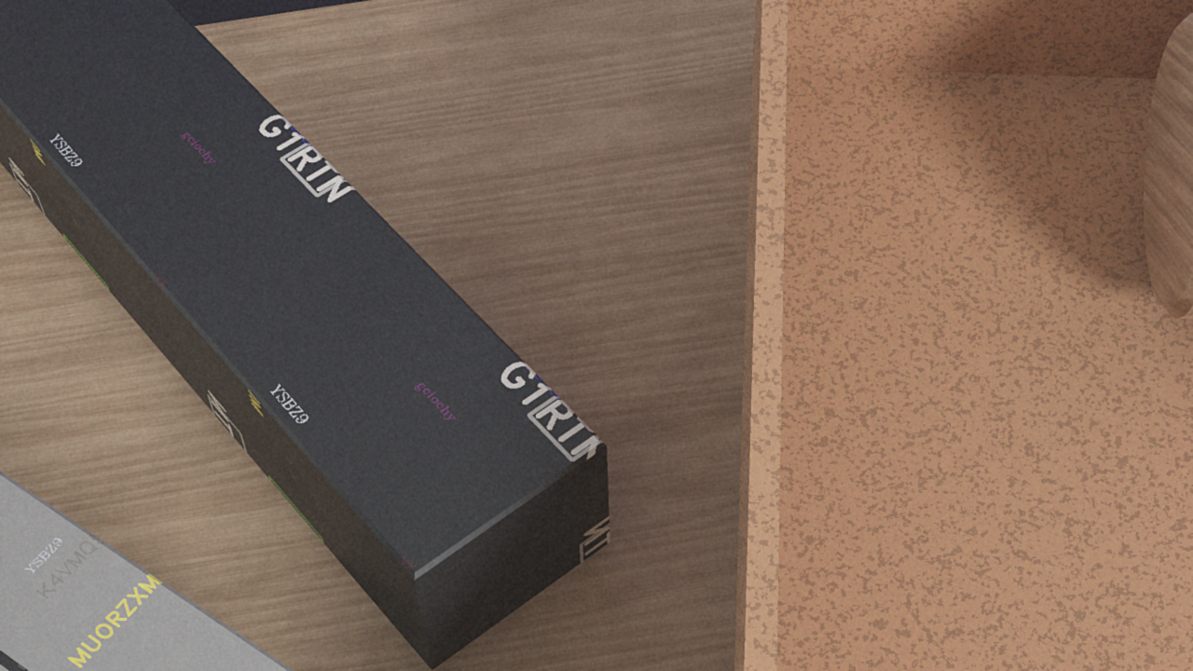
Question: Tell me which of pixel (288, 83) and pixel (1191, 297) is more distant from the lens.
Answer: Pixel (288, 83).

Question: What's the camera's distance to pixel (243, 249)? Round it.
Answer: About 0.40m.

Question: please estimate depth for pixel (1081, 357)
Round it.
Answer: About 0.42m.

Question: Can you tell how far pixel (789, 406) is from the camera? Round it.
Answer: About 0.41m.

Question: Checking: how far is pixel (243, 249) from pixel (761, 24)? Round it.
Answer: About 0.11m.

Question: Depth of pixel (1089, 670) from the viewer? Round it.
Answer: About 0.38m.

